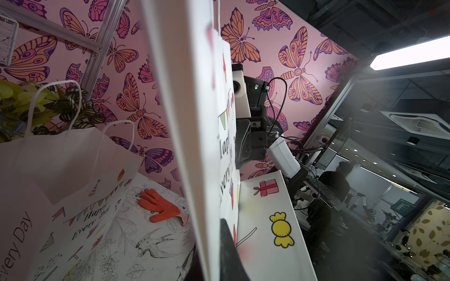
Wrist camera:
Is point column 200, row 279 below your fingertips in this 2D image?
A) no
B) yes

B

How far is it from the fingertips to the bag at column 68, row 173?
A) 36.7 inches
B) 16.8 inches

B

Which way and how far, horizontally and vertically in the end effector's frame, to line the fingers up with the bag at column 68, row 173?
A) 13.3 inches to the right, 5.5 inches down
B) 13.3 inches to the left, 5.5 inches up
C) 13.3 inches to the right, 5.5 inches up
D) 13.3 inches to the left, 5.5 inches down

D

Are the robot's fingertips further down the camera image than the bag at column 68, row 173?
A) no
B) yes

B

